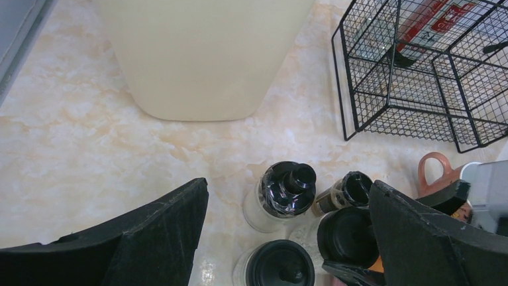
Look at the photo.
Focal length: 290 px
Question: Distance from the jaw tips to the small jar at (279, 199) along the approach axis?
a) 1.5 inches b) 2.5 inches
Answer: b

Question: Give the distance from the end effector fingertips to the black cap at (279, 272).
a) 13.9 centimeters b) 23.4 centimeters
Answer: a

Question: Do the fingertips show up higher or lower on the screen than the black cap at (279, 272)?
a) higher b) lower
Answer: a

